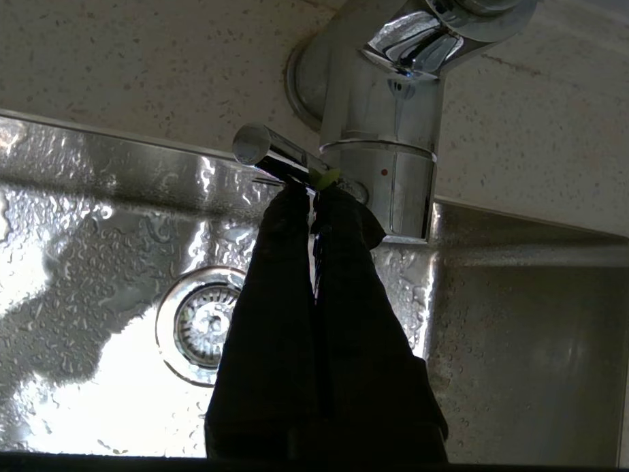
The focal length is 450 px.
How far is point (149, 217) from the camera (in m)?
0.404
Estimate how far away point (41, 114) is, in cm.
20.2
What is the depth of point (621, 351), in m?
0.308
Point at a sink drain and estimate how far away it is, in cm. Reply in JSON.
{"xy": [195, 314], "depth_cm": 42.1}
